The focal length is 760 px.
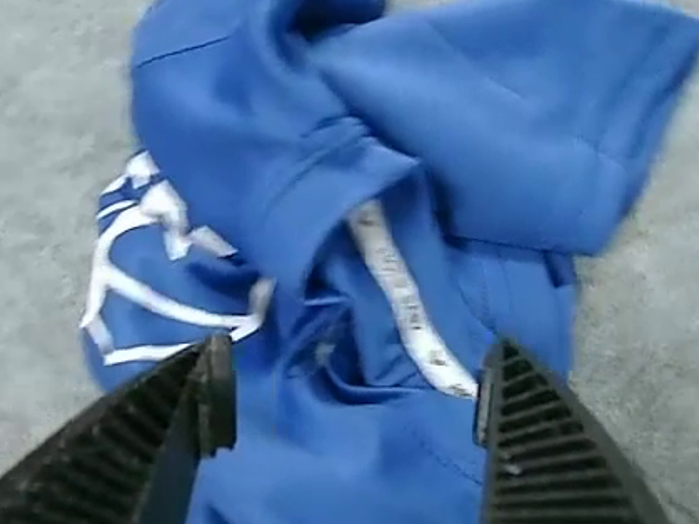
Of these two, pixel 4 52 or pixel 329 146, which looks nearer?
pixel 329 146

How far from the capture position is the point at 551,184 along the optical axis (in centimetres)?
24.0

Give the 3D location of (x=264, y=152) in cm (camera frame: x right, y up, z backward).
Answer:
(-2.3, 3.0, -20.7)

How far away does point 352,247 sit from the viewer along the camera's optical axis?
21.6cm

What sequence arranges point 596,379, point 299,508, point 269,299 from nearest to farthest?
point 299,508, point 269,299, point 596,379

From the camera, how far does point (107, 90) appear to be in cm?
26.0

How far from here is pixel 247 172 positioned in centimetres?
21.0

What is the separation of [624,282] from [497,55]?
83 millimetres

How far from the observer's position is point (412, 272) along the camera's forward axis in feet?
0.729

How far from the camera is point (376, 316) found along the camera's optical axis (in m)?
0.217

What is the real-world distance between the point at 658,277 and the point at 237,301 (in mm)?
134

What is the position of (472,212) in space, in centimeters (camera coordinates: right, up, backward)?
(3.8, 1.6, -24.2)

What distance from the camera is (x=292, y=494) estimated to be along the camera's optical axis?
192mm

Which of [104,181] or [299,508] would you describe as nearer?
[299,508]

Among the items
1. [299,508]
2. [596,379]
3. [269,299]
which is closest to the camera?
[299,508]

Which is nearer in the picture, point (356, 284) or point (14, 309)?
point (356, 284)

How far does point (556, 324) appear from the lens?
242mm

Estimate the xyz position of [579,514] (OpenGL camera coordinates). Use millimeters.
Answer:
(26, -29, -93)

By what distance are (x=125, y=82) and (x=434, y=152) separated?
0.113m

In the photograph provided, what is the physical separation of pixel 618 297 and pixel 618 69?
2.87 inches

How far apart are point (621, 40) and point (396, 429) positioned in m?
0.143

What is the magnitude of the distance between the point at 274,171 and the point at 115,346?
7.4cm

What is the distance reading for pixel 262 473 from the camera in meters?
0.194
